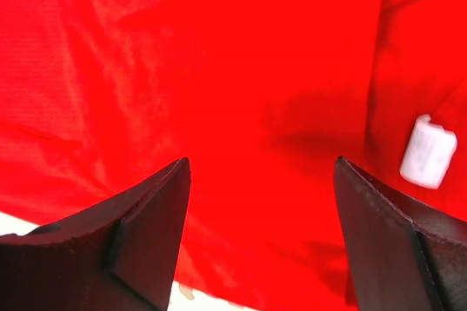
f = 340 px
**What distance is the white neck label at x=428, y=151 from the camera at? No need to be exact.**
around 145 millimetres

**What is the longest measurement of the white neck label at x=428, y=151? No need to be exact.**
around 27 millimetres

